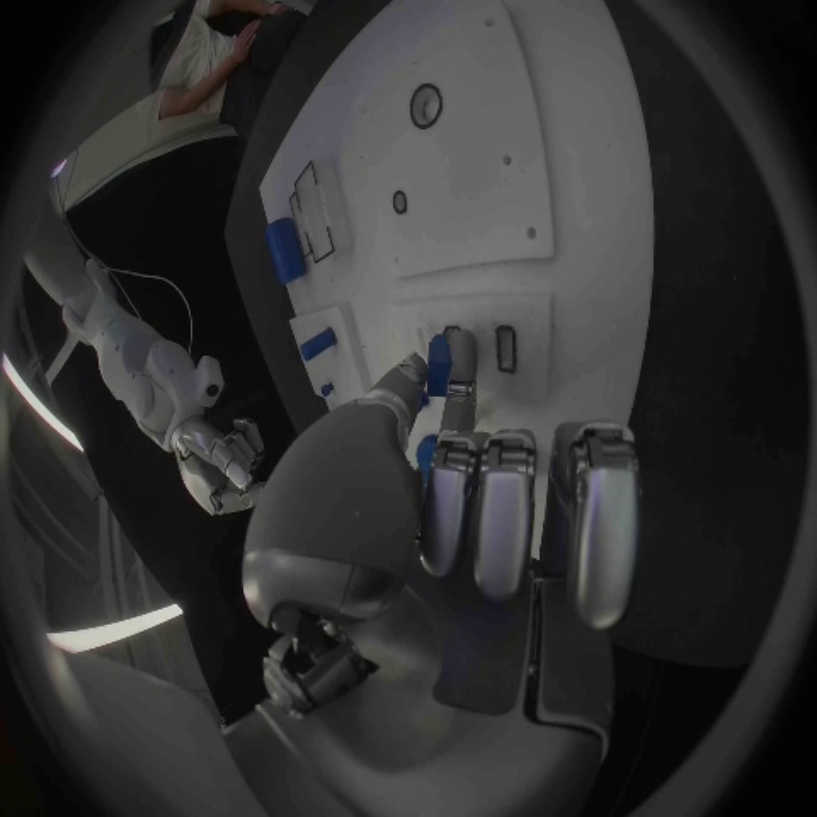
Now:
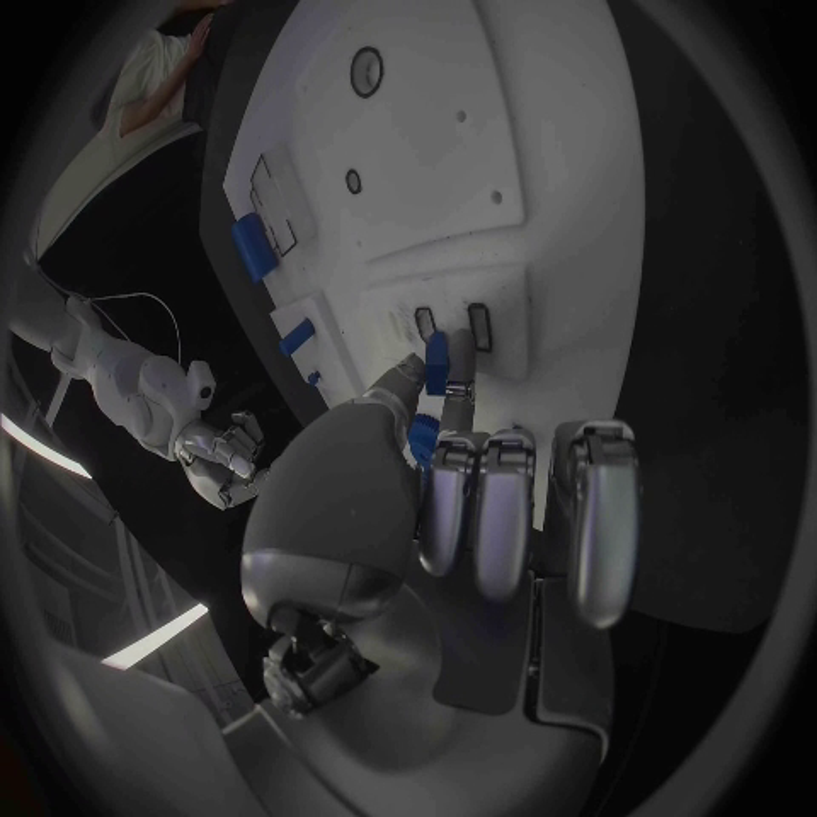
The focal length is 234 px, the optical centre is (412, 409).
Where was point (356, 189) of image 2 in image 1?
[401, 209]
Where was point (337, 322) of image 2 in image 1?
[360, 336]
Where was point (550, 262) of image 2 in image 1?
[572, 294]
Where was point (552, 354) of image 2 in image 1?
[569, 379]
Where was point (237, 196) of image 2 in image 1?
[273, 200]
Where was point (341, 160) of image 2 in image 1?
[390, 180]
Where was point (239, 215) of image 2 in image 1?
[272, 218]
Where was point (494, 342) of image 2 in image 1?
[518, 364]
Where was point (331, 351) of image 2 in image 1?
[349, 364]
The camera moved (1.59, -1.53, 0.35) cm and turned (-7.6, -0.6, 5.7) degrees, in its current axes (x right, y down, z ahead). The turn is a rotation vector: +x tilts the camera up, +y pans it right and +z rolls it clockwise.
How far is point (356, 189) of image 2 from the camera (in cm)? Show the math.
Match in image 1: (401, 209)
Lens distortion: too large to triangulate
Estimated depth ≈ 11.1 cm
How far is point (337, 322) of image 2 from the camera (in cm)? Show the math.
Match in image 1: (360, 336)
Lens distortion: too large to triangulate
Estimated depth ≈ 21.8 cm
